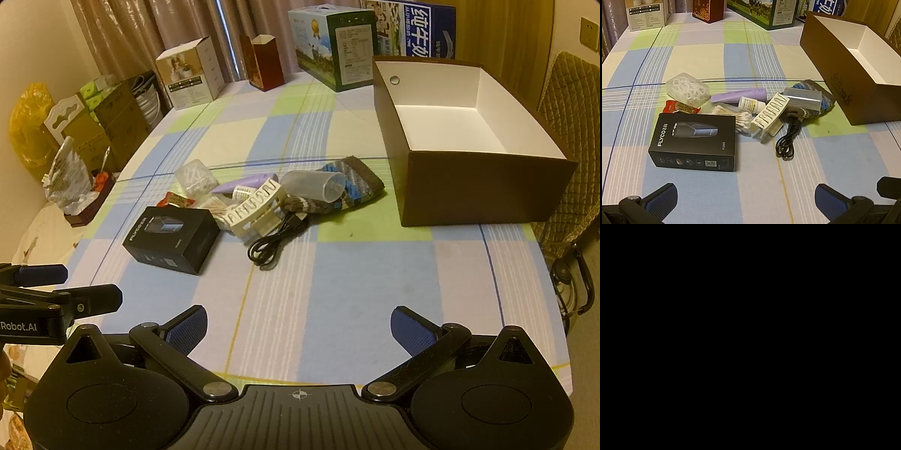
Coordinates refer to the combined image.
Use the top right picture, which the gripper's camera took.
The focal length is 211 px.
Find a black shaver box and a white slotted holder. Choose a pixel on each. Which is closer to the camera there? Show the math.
Black shaver box: at (695, 142), depth ≈ 29.4 cm
White slotted holder: at (771, 115), depth ≈ 34.7 cm
Comparison: 29.4 < 34.7
Closer to the camera: black shaver box
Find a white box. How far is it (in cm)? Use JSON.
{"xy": [646, 2], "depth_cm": 51.8}
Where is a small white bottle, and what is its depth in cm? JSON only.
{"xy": [750, 104], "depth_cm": 38.2}
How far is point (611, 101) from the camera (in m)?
0.39
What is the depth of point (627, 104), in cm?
39.0
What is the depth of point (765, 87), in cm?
45.8
